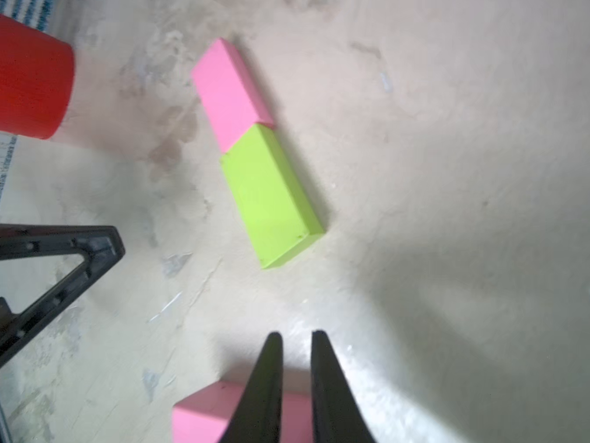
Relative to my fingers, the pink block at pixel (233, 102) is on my left.
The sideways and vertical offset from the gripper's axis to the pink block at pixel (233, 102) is 3.5 cm to the left and 5.4 cm up.
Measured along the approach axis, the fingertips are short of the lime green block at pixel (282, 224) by 4.7 cm.
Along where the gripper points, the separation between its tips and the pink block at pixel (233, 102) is 9.6 cm.
